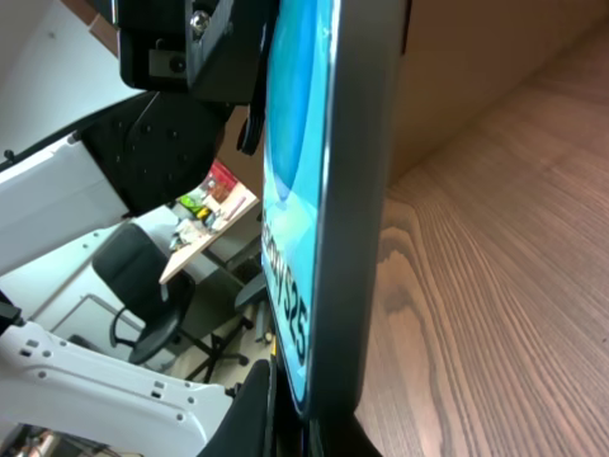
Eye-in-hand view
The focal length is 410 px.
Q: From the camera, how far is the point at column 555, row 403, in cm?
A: 34.3 cm.
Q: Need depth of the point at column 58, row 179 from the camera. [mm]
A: 226 mm.
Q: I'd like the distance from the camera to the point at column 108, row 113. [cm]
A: 21.0 cm.
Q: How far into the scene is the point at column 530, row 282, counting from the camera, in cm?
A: 43.9 cm.
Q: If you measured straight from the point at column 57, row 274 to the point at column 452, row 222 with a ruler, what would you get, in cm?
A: 315.1 cm.
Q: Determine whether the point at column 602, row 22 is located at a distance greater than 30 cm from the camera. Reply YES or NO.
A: YES.
